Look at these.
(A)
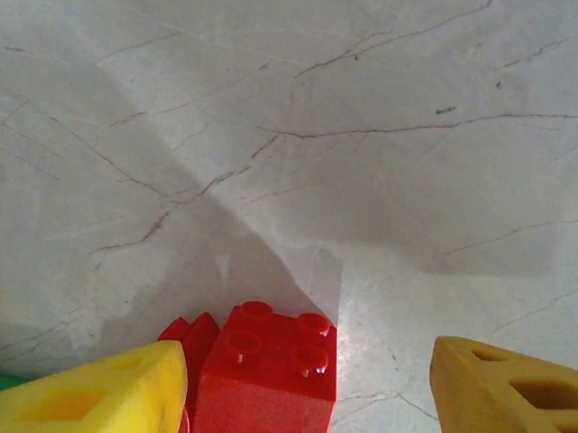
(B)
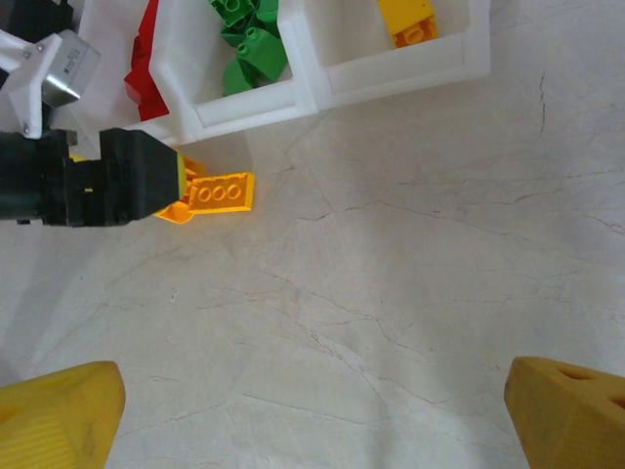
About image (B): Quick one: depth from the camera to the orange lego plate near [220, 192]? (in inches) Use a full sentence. The distance between the lens and the orange lego plate near [220, 192] is 13.4 in.
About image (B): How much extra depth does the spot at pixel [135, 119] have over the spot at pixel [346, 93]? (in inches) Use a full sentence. Depth-wise, the spot at pixel [135, 119] exceeds the spot at pixel [346, 93] by 5.3 in.
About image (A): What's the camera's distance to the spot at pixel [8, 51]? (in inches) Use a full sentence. The camera sees the spot at pixel [8, 51] at a depth of 4.4 in.
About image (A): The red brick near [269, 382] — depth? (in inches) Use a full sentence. The camera is separated from the red brick near [269, 382] by 3.7 in.
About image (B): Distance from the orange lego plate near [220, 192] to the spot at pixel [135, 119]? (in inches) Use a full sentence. The 3D distance between the spot at pixel [135, 119] and the orange lego plate near [220, 192] comes to 6.2 in.
